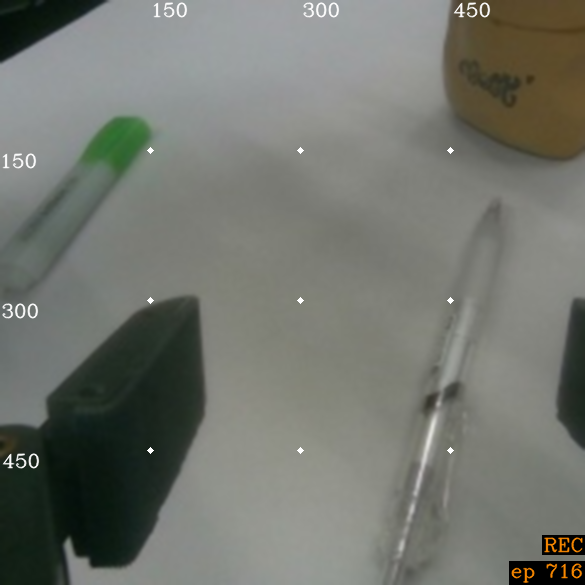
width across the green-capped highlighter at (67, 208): 2.4 centimeters
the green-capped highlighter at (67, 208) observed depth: 26.7 centimeters
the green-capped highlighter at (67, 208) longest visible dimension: 12.1 centimeters
